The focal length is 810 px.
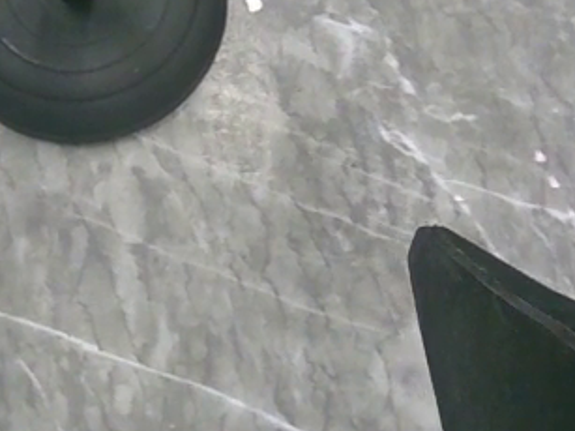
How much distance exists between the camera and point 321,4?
30.9 cm

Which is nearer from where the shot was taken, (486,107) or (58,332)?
(58,332)

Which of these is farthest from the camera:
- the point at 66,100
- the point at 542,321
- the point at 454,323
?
the point at 66,100

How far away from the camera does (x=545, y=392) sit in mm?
97

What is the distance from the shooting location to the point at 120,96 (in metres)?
0.284

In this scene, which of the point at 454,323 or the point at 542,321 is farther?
the point at 454,323

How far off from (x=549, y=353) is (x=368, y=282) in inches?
8.07

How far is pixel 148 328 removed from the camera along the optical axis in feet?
0.942

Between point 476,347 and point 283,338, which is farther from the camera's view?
point 283,338

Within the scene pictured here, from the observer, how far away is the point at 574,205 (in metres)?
0.315

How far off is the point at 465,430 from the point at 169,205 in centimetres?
18.3

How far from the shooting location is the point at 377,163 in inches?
12.03

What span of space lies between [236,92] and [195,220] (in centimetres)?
5.0

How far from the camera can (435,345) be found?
5.58 inches

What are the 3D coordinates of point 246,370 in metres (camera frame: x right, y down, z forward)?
(-0.015, 0.054, 0.291)

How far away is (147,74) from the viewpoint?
0.286 metres

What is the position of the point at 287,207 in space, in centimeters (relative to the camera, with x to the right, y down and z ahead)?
(-0.1, -0.3, 29.9)

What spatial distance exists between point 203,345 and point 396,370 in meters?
0.069

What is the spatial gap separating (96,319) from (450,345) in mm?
179

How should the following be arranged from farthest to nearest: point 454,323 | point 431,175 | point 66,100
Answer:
point 431,175, point 66,100, point 454,323

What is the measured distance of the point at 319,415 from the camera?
293mm

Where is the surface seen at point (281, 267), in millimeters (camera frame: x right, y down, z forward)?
(-3, 18, 296)

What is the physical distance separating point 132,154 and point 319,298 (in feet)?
0.279
